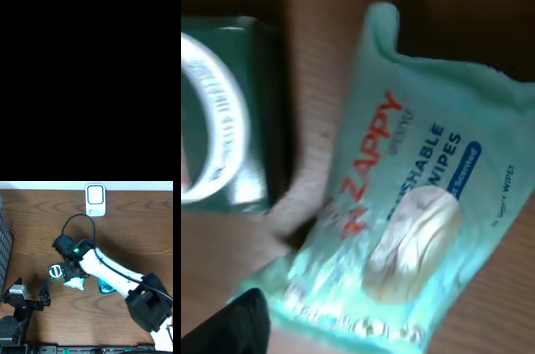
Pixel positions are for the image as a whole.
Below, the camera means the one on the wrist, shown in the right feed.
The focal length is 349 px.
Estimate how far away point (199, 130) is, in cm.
10.7
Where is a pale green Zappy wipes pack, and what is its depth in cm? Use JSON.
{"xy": [420, 198], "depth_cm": 10.6}
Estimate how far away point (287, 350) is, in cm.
16.8
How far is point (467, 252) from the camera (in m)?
0.112
